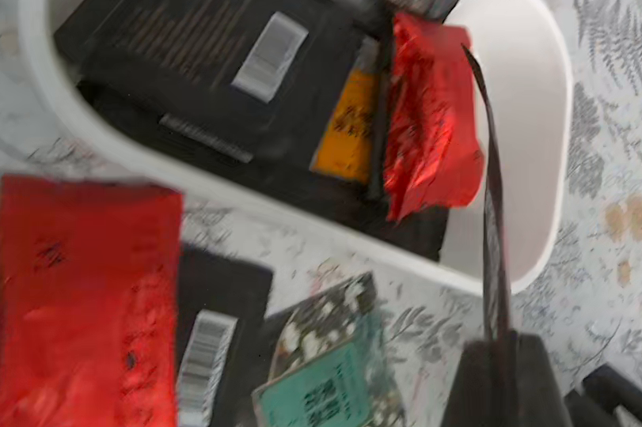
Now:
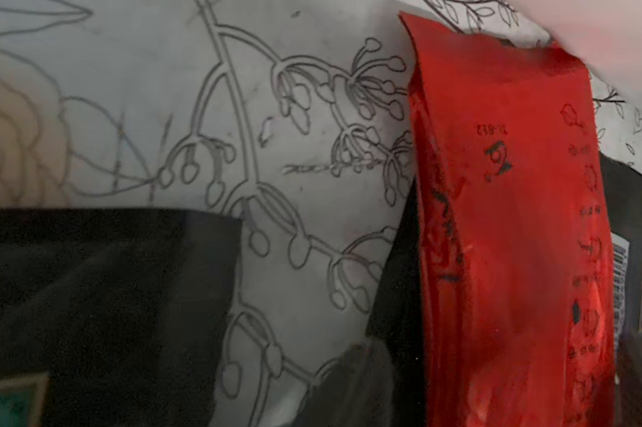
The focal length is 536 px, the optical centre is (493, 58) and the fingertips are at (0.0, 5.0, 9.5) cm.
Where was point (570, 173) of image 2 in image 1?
[132, 265]
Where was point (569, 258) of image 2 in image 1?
[123, 323]
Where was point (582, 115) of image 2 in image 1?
[161, 227]
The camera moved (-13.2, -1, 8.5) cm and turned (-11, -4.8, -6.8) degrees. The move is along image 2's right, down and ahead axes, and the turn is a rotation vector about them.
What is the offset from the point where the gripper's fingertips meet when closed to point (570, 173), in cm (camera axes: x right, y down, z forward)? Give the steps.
In image 1: (132, 265)
Lens distortion: small
Without the rotation = (132, 265) rotated by (11, 4.8, 6.8) degrees = (194, 110)
Parallax in x = 194 - 570 = -376 px
Pixels from centre = 194 - 493 = -299 px
Depth = (focal length × move right - pixels from centre × move ahead) / parallax = (536 × (-13.2) - (-299) × 8.5) / (-376) = (-7075.2 - (-2541.5)) / (-376) = -4533.7 / (-376) = 12.1 cm
Right of the camera ≈ 1.7 cm
Down from the camera ≈ 2.4 cm
From the fingertips = (right, down, depth) - fingertips = (1.7, 2.4, 12.1) - (0.0, 5.0, 9.5) = (1.7, -2.6, 2.6) cm
Between the fingers? no
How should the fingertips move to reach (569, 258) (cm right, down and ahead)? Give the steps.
In image 1: (123, 323)
Lens distortion: small
Without the rotation = (123, 323) rotated by (11, 4.8, 6.8) degrees = (186, 158)
Parallax in x = 186 - 569 = -383 px
Pixels from centre = 186 - 493 = -307 px
Depth = (focal length × move right - pixels from centre × move ahead) / parallax = (536 × (-13.2) - (-307) × 8.5) / (-383) = (-7075.2 - (-2609.5)) / (-383) = -4465.7 / (-383) = 11.7 cm
Right of the camera ≈ 1.6 cm
Down from the camera ≈ 4.1 cm
From the fingertips = (right, down, depth) - fingertips = (1.6, 4.1, 11.7) - (0.0, 5.0, 9.5) = (1.6, -0.9, 2.2) cm
Between the fingers? no
